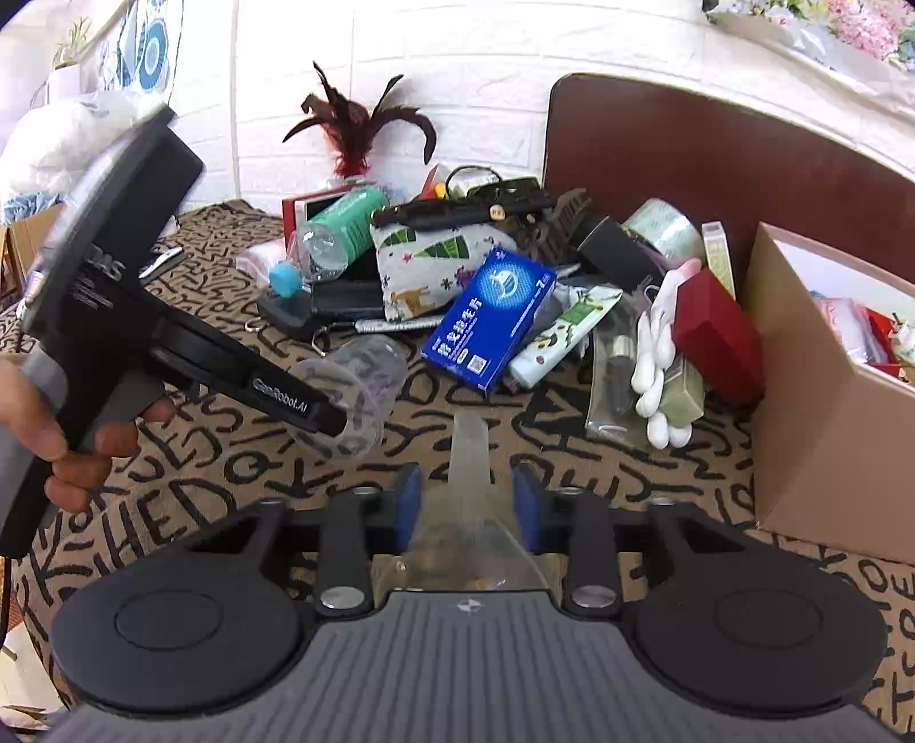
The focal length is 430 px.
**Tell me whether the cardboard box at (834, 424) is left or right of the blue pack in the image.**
right

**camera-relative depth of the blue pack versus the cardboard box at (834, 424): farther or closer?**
farther

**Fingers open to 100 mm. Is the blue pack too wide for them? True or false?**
False.

